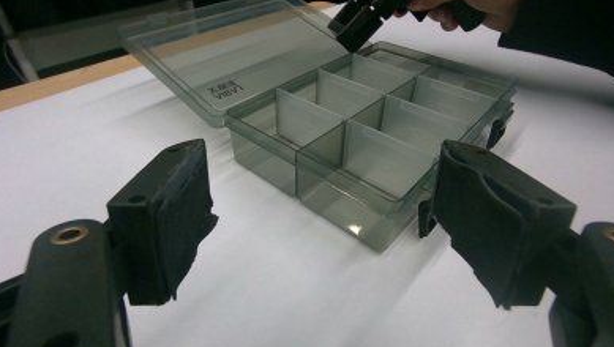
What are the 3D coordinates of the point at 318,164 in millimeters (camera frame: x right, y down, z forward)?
(6, -5, 186)

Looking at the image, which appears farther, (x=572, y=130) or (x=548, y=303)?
(x=572, y=130)

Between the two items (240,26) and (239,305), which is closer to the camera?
(239,305)

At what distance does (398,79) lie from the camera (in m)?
0.29

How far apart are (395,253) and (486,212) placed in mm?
117

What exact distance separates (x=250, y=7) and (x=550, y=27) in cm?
29.2

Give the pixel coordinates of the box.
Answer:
(374, 122)

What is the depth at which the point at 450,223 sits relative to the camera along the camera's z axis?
97 millimetres

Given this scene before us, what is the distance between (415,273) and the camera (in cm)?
18.3

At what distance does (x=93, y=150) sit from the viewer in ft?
0.86

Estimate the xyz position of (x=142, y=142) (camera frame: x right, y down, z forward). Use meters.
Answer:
(-0.131, -0.025, 0.270)

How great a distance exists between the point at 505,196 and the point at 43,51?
175.5 centimetres

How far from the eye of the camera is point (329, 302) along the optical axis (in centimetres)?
16.9

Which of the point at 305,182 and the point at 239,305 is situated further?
the point at 305,182

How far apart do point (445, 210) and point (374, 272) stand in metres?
0.09

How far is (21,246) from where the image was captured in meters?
0.19

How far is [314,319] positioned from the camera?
16.1 cm

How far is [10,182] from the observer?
0.23m
